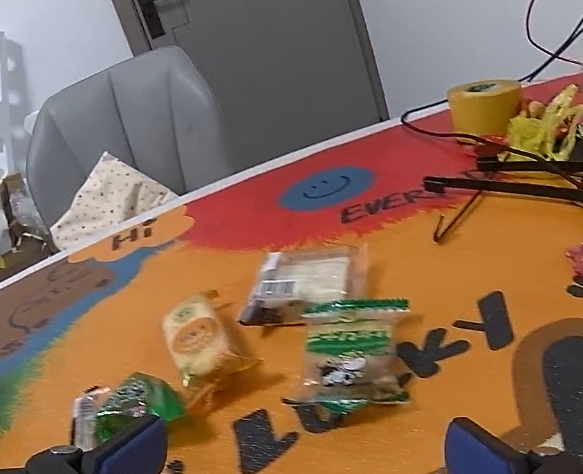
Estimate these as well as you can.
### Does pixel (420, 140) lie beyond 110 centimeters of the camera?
no

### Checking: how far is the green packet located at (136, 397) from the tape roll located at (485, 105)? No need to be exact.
about 42 centimeters

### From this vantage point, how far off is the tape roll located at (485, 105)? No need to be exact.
about 48 centimeters

